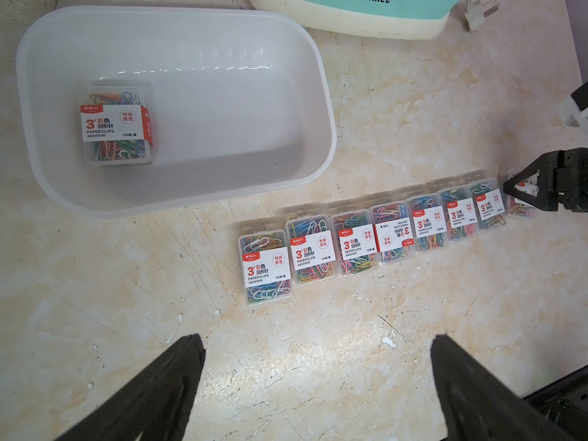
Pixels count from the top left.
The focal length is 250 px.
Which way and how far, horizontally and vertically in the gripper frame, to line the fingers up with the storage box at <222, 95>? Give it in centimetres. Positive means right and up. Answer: [-10.0, 7.3]
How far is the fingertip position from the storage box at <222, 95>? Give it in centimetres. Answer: 27.4
